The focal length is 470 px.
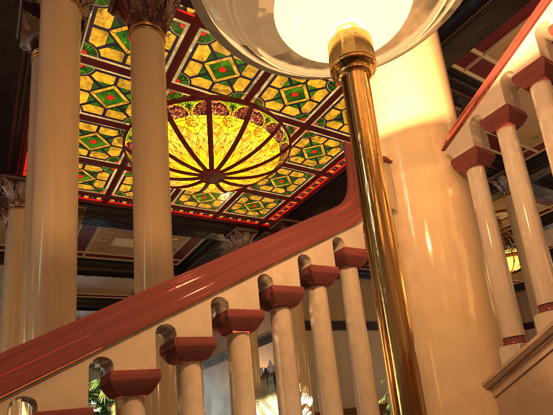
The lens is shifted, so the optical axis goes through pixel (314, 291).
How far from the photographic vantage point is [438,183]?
1.55 meters

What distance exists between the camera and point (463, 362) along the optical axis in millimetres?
1402

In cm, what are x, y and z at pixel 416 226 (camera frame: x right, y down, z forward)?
(33, -21, 154)

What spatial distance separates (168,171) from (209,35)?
266 centimetres

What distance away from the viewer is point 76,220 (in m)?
4.04

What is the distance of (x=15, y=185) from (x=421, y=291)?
8.87 meters

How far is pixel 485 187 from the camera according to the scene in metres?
1.49

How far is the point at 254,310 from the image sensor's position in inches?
45.4

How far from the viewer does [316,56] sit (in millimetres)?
943

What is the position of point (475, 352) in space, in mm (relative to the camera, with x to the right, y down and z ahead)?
(489, 184, 1408)

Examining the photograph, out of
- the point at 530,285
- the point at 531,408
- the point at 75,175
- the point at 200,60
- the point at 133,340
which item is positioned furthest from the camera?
the point at 530,285

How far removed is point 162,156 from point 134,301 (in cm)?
396

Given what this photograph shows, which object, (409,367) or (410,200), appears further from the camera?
(410,200)

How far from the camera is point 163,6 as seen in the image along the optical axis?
507 cm

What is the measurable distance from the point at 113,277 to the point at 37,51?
410 inches

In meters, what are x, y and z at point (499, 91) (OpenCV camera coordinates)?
(0.56, -0.61, 1.43)

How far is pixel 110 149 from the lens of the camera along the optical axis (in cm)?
830

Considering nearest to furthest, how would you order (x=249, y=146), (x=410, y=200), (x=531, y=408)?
(x=531, y=408), (x=410, y=200), (x=249, y=146)

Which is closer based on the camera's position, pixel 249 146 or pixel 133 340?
pixel 133 340

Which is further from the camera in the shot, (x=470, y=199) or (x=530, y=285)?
(x=530, y=285)

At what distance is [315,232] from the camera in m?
1.35

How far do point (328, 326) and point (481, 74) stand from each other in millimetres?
7790

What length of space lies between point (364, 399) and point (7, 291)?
8292 millimetres
